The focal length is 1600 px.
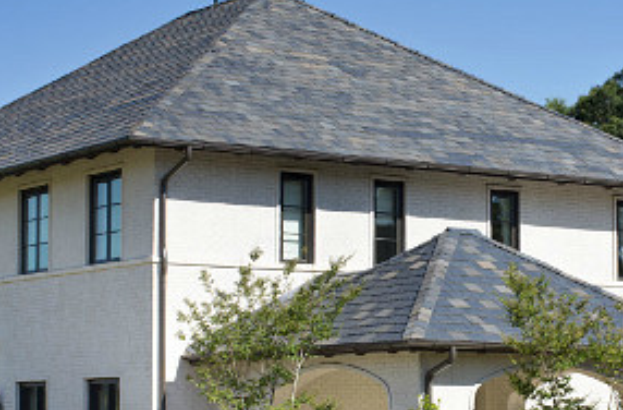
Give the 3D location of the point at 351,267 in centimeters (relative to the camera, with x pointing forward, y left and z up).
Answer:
(2797, -70, -108)

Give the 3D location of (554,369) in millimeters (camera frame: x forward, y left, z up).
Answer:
(20683, -3166, -2147)

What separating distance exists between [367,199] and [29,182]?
6.29m

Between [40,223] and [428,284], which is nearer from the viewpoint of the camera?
[428,284]

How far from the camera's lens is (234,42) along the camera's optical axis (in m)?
31.1

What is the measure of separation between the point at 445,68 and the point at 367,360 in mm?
11577

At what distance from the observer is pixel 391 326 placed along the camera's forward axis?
23305mm

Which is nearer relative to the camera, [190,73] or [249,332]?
[249,332]

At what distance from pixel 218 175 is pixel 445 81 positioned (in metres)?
7.74

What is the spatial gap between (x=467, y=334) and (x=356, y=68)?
10.2 metres

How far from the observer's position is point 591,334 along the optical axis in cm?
2182

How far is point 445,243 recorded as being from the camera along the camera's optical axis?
25957mm

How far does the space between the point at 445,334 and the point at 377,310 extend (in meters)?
1.87

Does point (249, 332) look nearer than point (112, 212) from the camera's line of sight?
Yes

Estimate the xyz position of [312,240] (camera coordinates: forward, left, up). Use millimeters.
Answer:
(27633, -21, -618)

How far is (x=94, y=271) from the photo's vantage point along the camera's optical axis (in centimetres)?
2765

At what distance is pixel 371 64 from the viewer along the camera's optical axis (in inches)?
1276

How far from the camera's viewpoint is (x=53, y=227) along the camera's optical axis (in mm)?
29057

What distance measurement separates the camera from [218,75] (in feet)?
95.9

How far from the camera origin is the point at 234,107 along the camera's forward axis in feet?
91.4

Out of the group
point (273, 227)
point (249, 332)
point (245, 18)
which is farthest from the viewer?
point (245, 18)

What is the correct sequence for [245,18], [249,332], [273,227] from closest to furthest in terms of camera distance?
[249,332] → [273,227] → [245,18]

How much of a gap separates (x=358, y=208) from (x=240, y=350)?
7.67 meters
